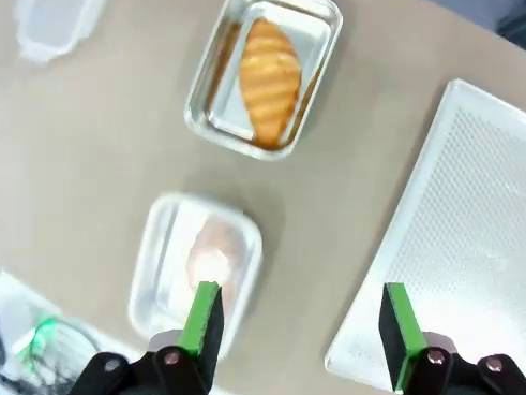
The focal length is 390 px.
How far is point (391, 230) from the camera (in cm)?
45.6
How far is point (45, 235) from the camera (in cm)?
48.6
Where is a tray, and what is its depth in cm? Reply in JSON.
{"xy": [499, 221], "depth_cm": 45.1}
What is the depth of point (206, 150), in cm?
45.9
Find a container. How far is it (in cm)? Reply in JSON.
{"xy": [309, 17], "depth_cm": 42.5}
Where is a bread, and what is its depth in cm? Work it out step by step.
Location: (268, 66)
Endpoints: (240, 82), (300, 82)
Span in the image = 300 − 240 = 60 px
Physical span ≈ 6.5 cm
Distance = focal length × physical span ÷ span in the image = 390 × 6.5 ÷ 60 = 42.2 cm
